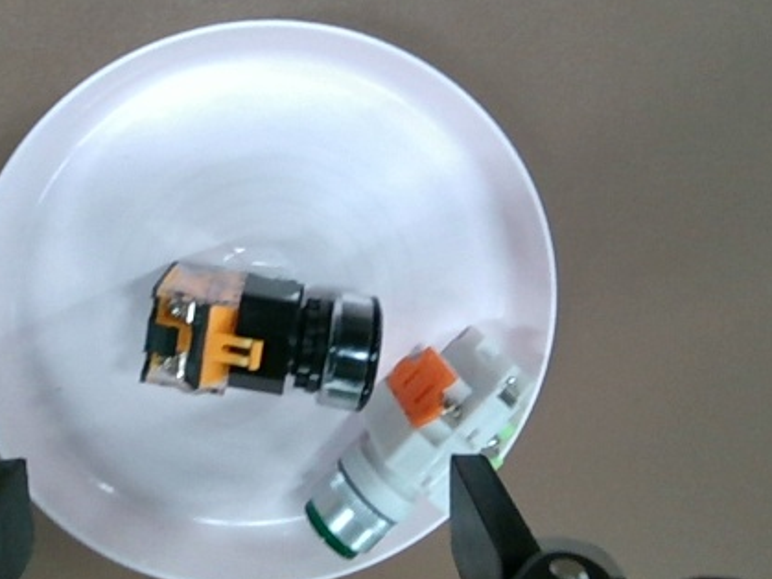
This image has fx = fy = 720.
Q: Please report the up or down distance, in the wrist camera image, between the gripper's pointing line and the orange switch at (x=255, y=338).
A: Go 0.019 meters up.
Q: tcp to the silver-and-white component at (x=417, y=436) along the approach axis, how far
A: 0.050 meters in the pointing direction.
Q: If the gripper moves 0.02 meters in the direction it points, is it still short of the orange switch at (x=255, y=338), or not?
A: Yes.
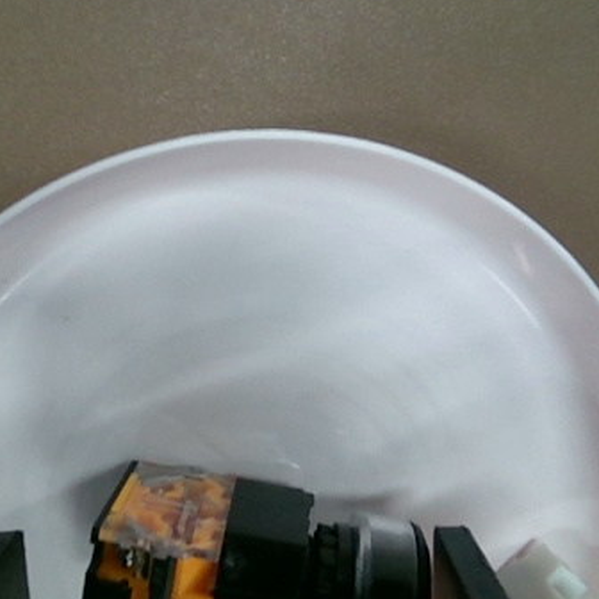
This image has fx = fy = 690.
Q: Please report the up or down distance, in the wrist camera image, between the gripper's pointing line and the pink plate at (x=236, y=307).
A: Go 0.056 meters up.
